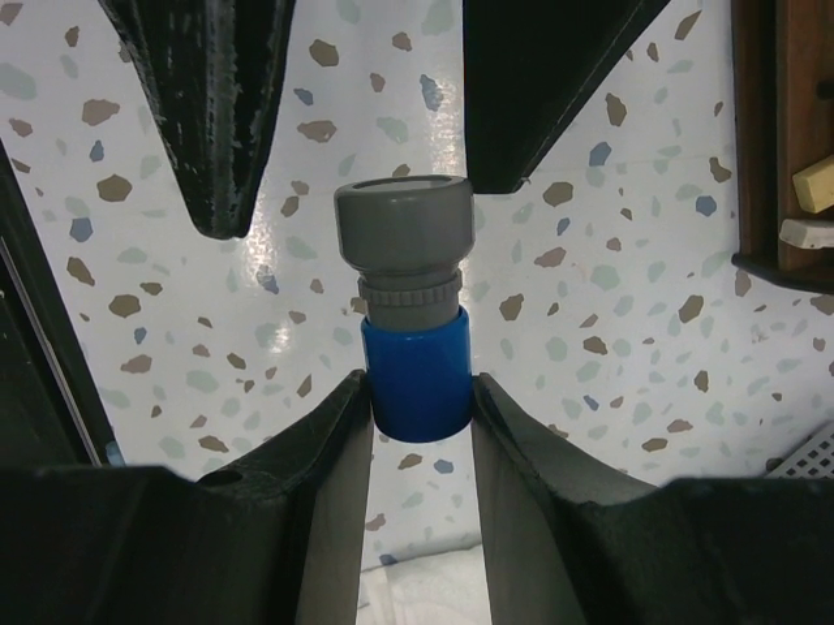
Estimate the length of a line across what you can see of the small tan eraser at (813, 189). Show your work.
True size ≈ 2.4 cm
Opposite edges: (813, 166), (813, 212)
Size in the image = 212 − 166 = 46 px
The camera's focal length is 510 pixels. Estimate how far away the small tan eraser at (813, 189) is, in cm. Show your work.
Distance from the camera = focal length × true size ÷ size in the image = 510 × 2.4 ÷ 46 = 26.6 cm
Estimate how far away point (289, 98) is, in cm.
27.9
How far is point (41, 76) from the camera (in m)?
0.263
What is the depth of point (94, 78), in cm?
26.6
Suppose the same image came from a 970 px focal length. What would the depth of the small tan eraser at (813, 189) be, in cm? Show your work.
Distance from the camera = focal length × true size ÷ size in the image = 970 × 2.4 ÷ 46 = 50.6 cm
